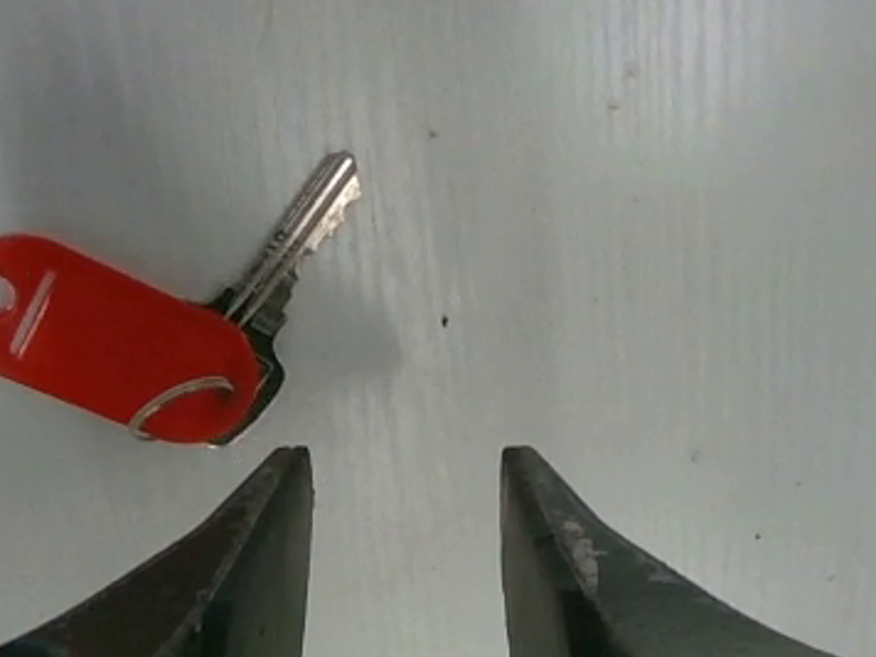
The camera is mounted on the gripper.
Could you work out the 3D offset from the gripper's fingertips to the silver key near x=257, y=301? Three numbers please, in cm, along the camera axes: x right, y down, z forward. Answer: (-2.3, -2.6, 0.7)
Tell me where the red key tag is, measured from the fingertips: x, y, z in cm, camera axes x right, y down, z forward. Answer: (-5.1, -2.3, -1.0)
